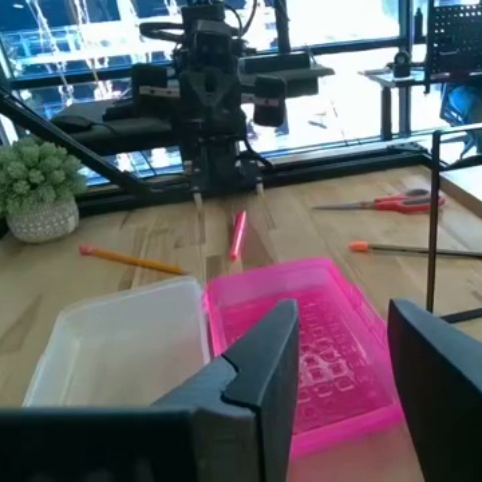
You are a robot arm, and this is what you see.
Q1. Which way, up or down in the wrist camera picture, should the jaws move so they point straight at the pink tray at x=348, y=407?
A1. down

Q2. What's the sideways correction so the jaws line up with the pink tray, in inches?
A2. right by 0.8 inches

Q3. How much reach is still needed along the approach axis to get level with the pink tray, in inches?
A3. 6.4 inches

